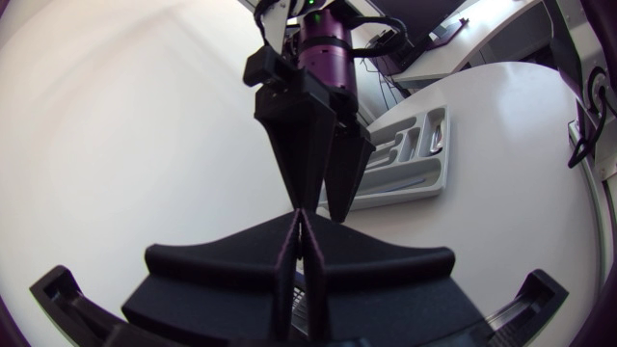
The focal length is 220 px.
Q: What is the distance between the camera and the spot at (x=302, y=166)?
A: 6 in
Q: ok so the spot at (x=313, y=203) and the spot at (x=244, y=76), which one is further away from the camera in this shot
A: the spot at (x=313, y=203)
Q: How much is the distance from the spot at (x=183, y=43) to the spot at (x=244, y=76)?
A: 39 in
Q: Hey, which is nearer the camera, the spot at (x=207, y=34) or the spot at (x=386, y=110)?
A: the spot at (x=207, y=34)
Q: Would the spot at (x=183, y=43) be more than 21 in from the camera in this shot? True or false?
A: true
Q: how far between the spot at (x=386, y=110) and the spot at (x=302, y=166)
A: 53 in
